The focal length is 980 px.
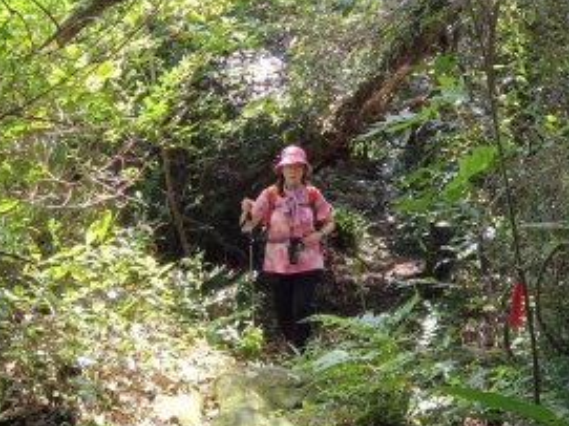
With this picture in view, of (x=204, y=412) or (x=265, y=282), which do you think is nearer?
(x=204, y=412)

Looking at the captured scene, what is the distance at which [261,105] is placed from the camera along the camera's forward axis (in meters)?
7.95

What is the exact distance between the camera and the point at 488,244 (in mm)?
5348

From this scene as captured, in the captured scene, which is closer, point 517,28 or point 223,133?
point 517,28

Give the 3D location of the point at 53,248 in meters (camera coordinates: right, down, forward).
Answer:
(-1.31, 0.20, 5.52)

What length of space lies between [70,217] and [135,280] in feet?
1.97

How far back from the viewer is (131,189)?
7.66 m

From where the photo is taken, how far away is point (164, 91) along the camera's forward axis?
22.2ft

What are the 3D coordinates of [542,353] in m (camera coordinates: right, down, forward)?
(1.00, 0.54, 3.85)

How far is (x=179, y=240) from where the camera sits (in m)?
8.47

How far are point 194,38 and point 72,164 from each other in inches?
45.8

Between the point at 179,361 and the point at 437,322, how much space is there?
5.08 ft

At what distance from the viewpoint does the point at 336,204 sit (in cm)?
866

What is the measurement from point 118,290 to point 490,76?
8.76 feet

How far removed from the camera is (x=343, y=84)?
7803 millimetres

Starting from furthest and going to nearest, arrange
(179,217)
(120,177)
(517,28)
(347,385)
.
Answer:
(179,217), (120,177), (517,28), (347,385)

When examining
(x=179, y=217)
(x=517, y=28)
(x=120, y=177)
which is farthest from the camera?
(x=179, y=217)

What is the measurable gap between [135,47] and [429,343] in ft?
7.40

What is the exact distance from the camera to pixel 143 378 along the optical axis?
4847 millimetres

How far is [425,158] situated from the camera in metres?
6.52

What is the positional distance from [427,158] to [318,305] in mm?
1609

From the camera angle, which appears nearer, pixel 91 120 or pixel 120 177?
pixel 91 120

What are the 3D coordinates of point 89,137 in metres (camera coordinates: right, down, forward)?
(-1.07, -0.42, 5.34)
